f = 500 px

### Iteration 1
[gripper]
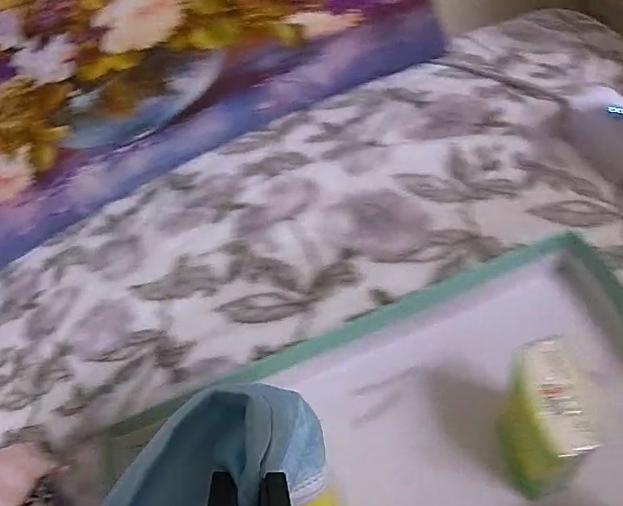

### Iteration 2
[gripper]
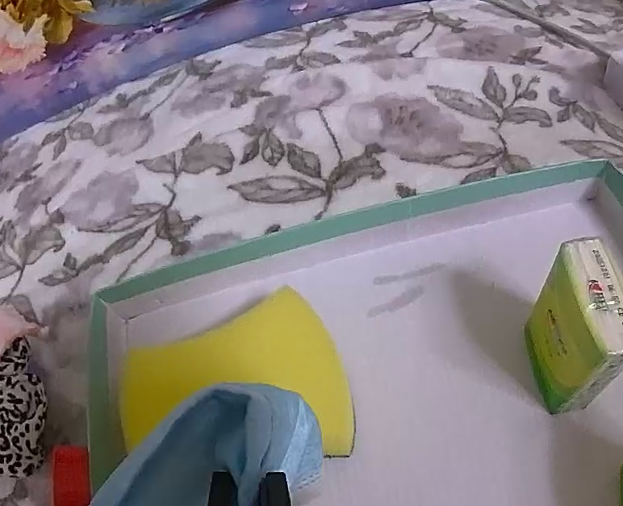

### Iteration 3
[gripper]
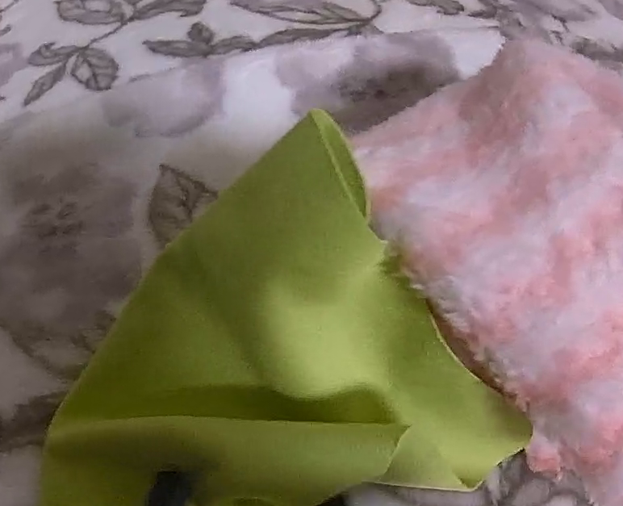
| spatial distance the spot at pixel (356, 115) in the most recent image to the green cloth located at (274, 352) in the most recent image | 110 mm |
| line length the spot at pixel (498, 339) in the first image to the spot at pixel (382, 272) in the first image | 85 mm |
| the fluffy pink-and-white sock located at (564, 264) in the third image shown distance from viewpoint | 88 mm |
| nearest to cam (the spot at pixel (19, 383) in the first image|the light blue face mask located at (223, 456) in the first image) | The light blue face mask located at (223, 456) in the first image |
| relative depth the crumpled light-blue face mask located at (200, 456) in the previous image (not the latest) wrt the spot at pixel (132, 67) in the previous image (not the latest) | -311 mm |
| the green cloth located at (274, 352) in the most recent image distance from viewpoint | 104 mm |
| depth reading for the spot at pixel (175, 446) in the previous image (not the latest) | 107 mm |
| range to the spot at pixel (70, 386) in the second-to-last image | 248 mm |
